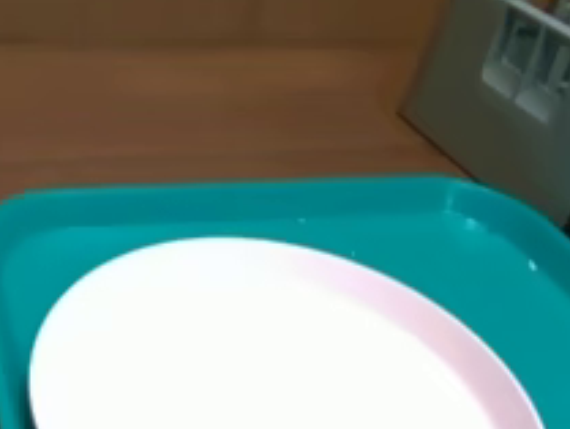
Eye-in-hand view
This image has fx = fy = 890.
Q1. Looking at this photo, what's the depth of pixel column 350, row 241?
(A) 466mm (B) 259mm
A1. A

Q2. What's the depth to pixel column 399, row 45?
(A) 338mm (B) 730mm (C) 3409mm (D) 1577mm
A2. B

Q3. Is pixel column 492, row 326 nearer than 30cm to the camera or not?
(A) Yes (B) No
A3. B

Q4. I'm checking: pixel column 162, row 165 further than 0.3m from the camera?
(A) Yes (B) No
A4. A

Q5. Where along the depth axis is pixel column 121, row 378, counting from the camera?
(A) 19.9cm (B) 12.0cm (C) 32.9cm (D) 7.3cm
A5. C

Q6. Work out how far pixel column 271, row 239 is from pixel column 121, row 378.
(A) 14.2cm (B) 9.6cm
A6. A

